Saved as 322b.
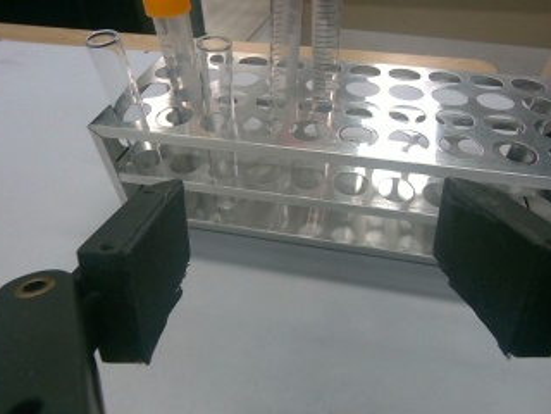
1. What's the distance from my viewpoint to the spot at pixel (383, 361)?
Roughly 17.2 cm
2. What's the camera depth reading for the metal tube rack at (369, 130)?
Roughly 17.8 cm
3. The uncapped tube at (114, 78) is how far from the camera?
Roughly 17.7 cm
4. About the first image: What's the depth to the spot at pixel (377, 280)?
Roughly 20.4 cm
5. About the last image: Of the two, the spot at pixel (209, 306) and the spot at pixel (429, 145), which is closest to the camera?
The spot at pixel (429, 145)
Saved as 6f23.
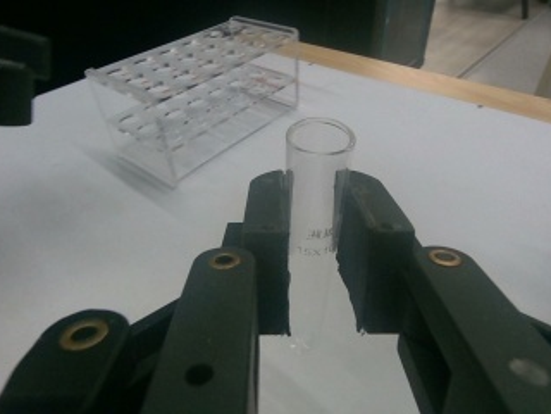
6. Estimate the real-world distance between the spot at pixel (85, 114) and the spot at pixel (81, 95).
Roughly 5.3 cm
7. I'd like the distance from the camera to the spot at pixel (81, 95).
Roughly 42.1 cm
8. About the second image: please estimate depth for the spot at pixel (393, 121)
Roughly 34.0 cm
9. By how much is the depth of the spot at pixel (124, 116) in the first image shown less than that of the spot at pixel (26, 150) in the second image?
14.6 cm
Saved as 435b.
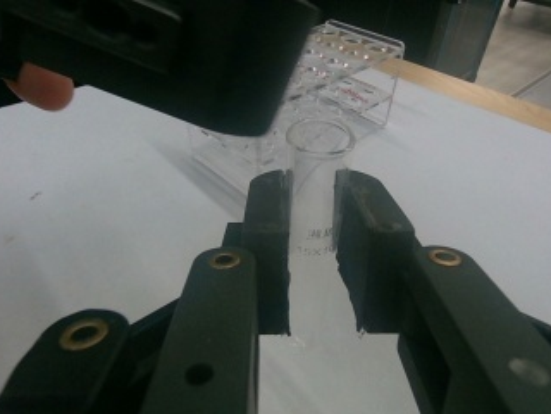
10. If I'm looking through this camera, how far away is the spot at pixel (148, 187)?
Roughly 27.1 cm
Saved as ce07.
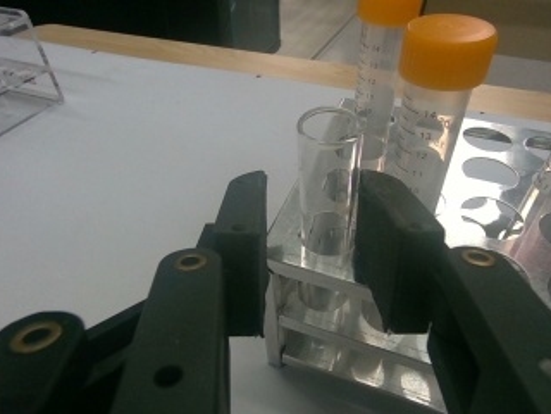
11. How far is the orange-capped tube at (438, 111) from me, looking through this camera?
Roughly 9.2 cm
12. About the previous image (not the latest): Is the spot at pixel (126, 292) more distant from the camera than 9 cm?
Yes
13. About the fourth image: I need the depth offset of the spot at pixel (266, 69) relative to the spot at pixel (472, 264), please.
Roughly 35.1 cm
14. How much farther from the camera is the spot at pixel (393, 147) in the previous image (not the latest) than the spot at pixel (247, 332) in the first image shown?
12.6 cm
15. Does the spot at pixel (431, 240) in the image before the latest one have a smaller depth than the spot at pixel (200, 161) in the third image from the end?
Yes
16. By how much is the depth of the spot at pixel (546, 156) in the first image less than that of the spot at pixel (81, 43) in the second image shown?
53.9 cm
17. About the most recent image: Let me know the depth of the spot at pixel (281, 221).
Roughly 11.1 cm
